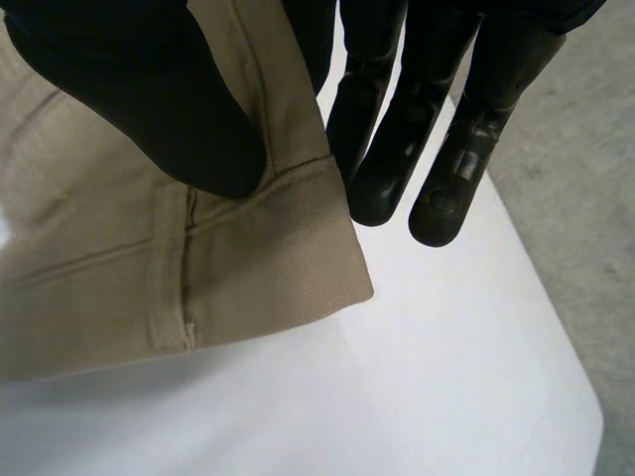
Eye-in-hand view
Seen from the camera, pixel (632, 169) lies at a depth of 60.1 centimeters.
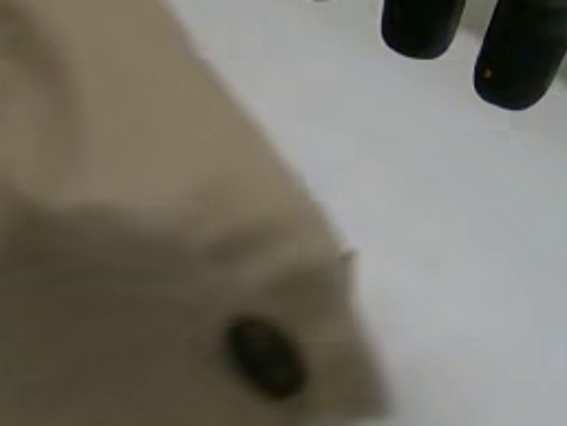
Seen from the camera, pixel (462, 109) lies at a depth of 56.5 centimeters.
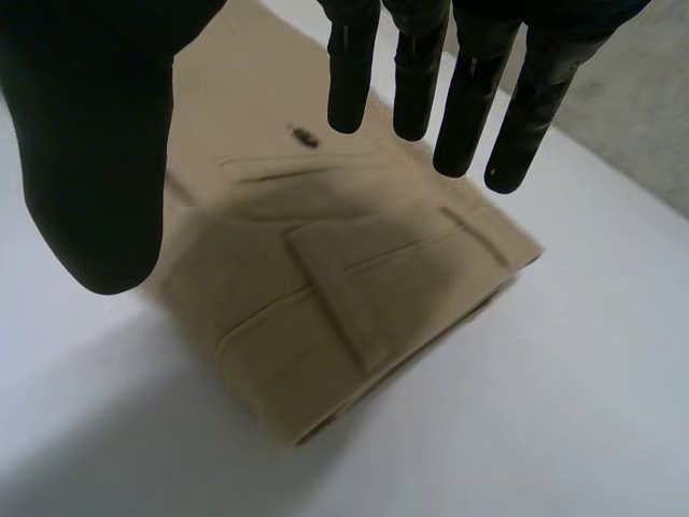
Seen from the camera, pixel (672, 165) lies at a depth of 60.9 centimeters.
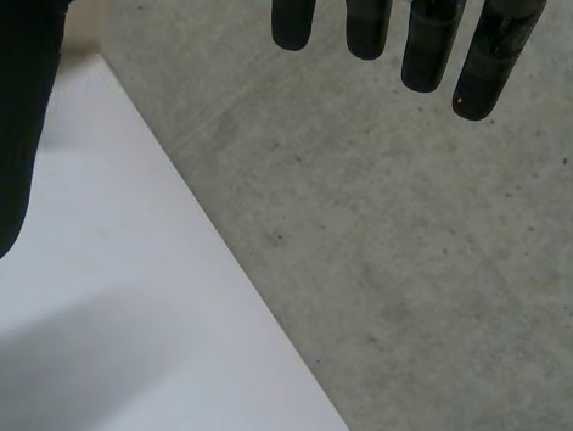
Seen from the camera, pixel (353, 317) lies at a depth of 69.3 centimeters.
